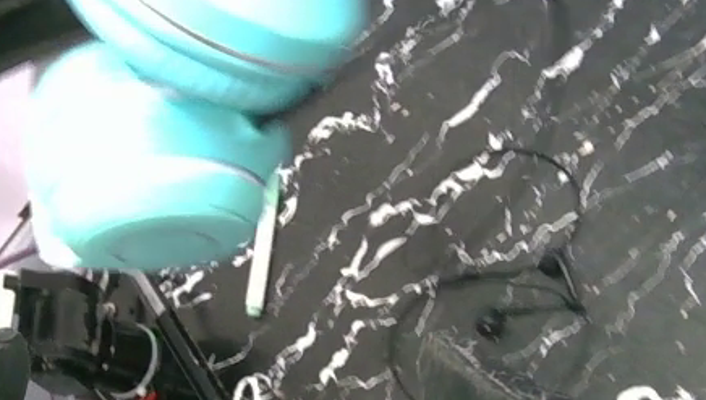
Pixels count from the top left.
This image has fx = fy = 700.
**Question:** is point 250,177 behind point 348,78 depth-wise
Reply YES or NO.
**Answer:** NO.

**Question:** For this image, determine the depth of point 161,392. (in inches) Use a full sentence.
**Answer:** Relative to the camera, point 161,392 sits at a depth of 22.4 inches.

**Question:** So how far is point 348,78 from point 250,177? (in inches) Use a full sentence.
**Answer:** The distance from point 348,78 to point 250,177 is 16.4 inches.

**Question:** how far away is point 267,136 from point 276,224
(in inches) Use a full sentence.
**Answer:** Point 276,224 and point 267,136 are 14.9 inches apart.

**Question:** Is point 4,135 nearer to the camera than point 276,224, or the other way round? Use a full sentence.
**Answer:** Of point 276,224 and point 4,135, the shallower in depth is point 276,224.

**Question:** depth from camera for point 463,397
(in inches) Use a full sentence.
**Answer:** Point 463,397 is at a depth of 4.6 inches.

